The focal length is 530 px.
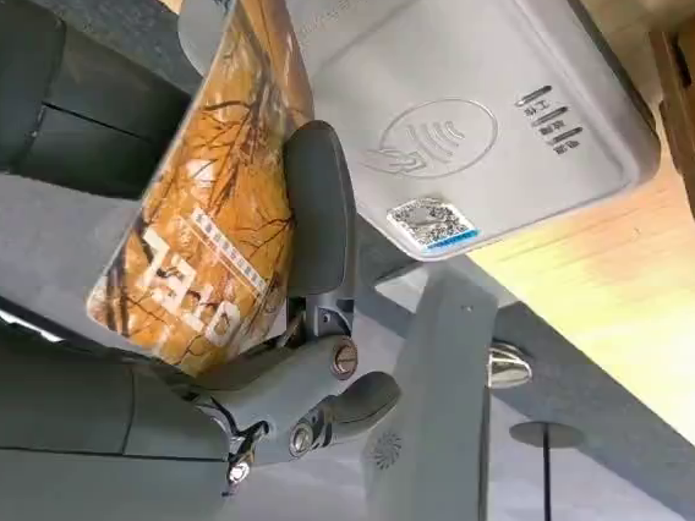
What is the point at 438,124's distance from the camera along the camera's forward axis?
146 mm

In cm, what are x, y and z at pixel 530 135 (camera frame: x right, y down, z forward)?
(4.7, -3.3, 14.4)

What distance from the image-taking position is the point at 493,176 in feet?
0.520

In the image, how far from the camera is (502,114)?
14.0 centimetres

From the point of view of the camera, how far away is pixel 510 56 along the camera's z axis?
0.127 metres

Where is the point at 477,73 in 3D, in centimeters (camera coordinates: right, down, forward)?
(3.1, -4.6, 13.2)

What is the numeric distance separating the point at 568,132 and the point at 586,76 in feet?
0.052

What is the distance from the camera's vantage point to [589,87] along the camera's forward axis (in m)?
0.132

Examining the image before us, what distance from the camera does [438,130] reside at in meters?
0.148

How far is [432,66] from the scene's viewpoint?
13.2cm

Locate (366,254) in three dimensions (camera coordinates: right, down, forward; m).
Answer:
(0.047, -0.016, 1.503)

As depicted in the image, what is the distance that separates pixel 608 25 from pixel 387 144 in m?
0.066

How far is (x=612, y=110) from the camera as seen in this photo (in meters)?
0.138

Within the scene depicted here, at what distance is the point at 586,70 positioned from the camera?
0.130 meters
